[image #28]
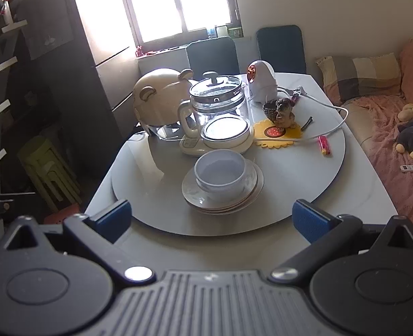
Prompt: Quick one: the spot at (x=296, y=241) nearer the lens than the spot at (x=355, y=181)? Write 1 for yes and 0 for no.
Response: 1

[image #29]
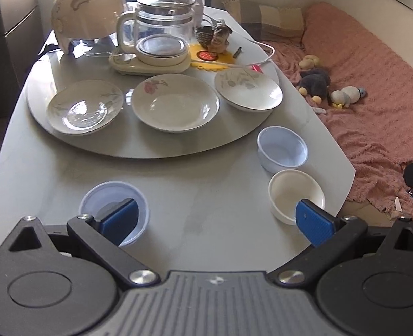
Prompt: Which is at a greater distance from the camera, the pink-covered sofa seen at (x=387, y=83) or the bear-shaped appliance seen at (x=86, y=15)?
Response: The pink-covered sofa.

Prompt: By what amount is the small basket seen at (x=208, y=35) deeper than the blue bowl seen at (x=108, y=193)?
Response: Approx. 0.31 m.

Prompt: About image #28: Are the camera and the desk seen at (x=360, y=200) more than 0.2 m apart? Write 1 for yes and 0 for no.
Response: 1

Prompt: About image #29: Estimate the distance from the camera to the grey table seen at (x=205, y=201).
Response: Approx. 0.48 m.

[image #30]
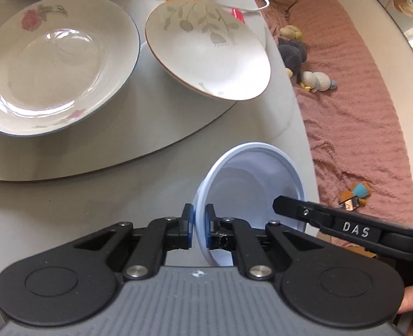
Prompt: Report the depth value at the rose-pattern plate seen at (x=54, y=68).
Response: Approx. 0.16 m.

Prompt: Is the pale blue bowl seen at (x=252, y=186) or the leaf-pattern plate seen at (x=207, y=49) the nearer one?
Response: The pale blue bowl.

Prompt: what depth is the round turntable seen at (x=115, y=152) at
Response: Approx. 0.19 m.

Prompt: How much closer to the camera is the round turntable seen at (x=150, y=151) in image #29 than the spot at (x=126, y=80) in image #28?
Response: 1.25 m.

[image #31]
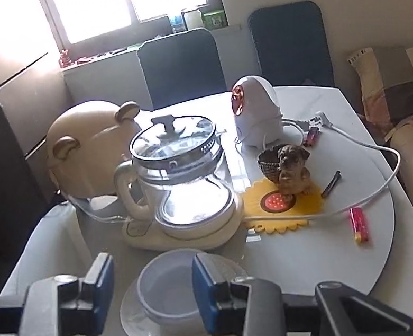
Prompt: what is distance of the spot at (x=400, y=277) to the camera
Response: Approx. 0.55 m.

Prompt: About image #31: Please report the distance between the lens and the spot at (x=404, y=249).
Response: Approx. 0.59 m.

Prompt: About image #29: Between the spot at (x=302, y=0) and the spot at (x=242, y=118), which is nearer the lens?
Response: The spot at (x=242, y=118).

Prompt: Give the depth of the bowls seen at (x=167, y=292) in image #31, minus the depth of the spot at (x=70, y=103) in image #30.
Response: 0.36 m.

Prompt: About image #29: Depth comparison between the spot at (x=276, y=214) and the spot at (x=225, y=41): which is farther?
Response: The spot at (x=225, y=41).

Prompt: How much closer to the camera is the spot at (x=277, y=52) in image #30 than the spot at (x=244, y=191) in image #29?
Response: 0.12 m.

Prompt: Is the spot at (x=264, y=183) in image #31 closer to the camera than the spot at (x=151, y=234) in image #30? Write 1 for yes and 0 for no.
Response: 0

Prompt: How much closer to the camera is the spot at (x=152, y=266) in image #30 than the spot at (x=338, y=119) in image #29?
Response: 1.23 m.

